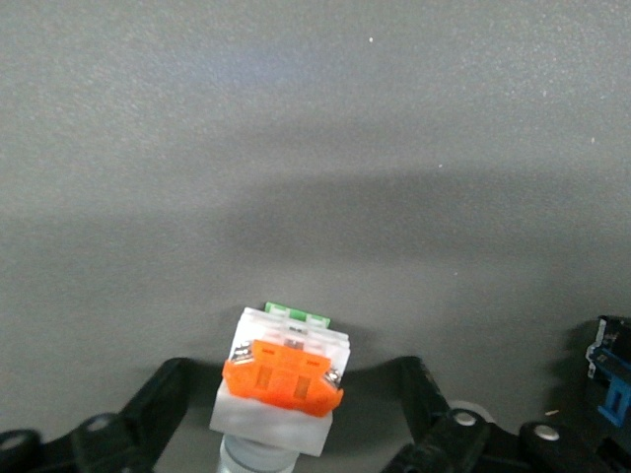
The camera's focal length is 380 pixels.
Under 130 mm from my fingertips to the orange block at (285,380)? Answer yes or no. yes
